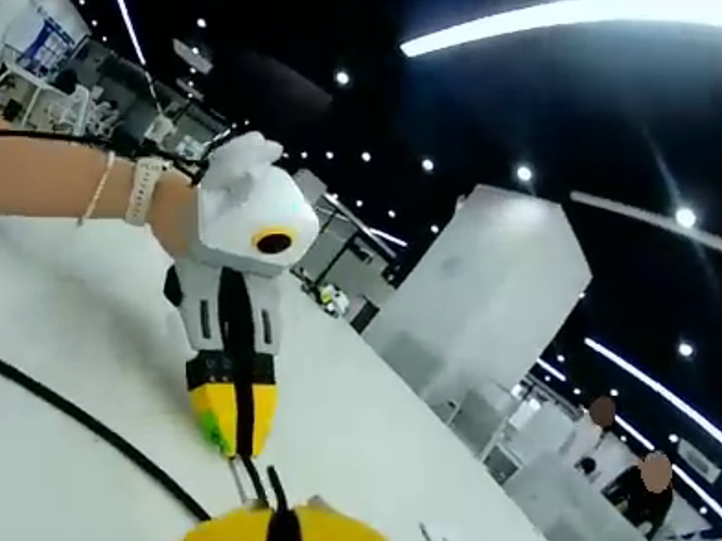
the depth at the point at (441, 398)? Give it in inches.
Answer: 115.6
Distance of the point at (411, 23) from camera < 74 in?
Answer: No
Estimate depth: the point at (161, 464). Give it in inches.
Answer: 6.4
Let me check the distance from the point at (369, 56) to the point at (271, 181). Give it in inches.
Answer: 143.6
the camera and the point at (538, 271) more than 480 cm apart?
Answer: No
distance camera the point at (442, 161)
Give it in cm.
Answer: 432.6
